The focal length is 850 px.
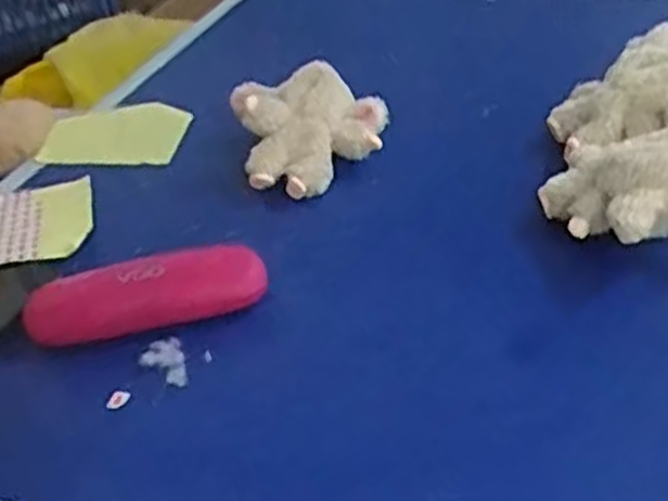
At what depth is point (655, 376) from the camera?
0.469 metres

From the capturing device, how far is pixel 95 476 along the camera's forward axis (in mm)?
462

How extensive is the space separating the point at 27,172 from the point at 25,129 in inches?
1.84

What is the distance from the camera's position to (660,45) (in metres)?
0.656

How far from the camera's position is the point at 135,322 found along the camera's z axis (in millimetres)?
532

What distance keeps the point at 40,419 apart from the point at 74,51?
2.496 ft

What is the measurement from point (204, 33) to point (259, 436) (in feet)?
1.851

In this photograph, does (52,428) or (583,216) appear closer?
(52,428)

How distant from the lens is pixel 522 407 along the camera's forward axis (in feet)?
1.555

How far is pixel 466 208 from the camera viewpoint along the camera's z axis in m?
0.619

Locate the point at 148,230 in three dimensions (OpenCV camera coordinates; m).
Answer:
(-0.137, -0.015, 0.631)

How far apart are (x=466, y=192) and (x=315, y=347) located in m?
0.190

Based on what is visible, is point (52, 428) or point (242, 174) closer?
point (52, 428)

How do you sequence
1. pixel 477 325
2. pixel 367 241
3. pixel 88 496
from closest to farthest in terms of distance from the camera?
pixel 88 496
pixel 477 325
pixel 367 241

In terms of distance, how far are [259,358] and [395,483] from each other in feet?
0.395

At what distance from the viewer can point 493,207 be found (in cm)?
61.5

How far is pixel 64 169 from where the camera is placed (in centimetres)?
70.7

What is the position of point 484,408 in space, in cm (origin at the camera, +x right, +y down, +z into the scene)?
(8.4, 8.8, 47.6)

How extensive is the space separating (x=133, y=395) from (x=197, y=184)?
0.728 feet

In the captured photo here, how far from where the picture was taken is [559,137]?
66.4 cm

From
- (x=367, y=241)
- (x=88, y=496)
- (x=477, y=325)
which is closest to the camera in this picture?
(x=88, y=496)

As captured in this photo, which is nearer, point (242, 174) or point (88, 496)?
point (88, 496)

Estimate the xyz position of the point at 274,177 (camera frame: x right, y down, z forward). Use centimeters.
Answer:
(-4.5, -5.6, 65.3)
